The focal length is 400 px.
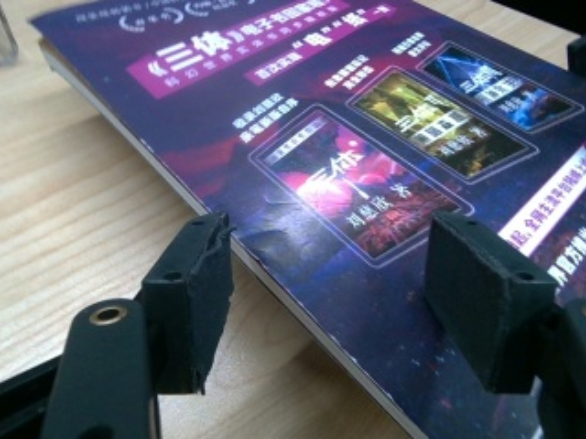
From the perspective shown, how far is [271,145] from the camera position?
0.421 feet

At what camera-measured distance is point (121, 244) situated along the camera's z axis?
0.158 m

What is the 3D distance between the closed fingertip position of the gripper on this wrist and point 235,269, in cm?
5.3

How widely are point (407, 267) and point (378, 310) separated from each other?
14mm

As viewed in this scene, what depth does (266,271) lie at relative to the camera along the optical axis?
0.309 ft

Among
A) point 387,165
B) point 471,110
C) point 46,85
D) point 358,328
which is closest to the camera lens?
point 358,328

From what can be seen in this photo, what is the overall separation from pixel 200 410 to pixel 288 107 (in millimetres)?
109

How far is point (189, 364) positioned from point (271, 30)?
0.164 metres

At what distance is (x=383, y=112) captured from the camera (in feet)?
0.504

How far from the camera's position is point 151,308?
0.225ft

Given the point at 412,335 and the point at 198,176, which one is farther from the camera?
the point at 198,176

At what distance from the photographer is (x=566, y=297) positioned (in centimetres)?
9.7

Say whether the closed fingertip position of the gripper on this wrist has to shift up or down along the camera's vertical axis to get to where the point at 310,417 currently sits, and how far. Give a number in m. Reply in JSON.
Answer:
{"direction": "down", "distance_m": 0.054}

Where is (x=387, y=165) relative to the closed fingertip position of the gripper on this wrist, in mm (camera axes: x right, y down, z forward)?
(23, -26, 22)

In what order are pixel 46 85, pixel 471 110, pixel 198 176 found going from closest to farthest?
pixel 198 176
pixel 471 110
pixel 46 85

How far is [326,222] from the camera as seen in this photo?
0.104m

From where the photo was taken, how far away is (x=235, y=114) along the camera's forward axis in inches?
5.52

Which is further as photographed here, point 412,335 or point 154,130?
point 154,130

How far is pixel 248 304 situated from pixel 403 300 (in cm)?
7.0

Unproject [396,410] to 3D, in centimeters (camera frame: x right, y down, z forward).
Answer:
(2.1, 3.9, 7.9)

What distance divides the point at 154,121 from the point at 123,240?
2.09 inches

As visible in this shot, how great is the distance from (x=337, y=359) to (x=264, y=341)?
54 millimetres

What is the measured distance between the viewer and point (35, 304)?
0.451 feet

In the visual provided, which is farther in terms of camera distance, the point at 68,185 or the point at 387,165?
the point at 68,185

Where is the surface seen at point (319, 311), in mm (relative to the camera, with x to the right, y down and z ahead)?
(6, 21, 89)

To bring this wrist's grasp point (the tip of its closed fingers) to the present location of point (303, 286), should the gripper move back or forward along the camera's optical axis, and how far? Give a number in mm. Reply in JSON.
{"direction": "back", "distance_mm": 21}

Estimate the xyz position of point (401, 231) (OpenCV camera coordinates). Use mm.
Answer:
(28, 3, 104)
